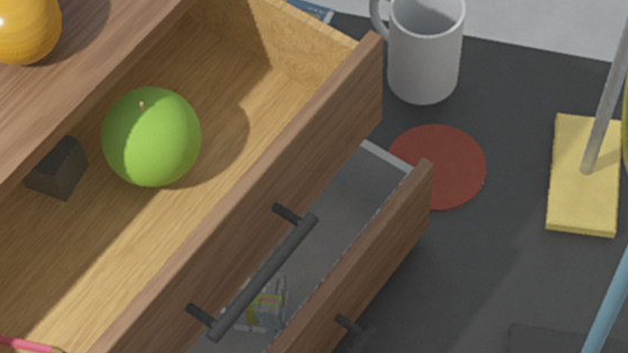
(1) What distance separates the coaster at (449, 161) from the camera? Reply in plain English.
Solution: 1114 mm.
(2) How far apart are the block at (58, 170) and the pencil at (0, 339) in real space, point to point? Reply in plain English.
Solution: Somewhere around 144 mm.
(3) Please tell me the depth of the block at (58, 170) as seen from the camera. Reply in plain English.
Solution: That's 901 mm.
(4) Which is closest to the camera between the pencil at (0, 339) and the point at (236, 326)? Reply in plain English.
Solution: Looks like the pencil at (0, 339).
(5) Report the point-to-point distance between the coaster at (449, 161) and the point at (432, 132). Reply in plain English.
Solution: 37 mm
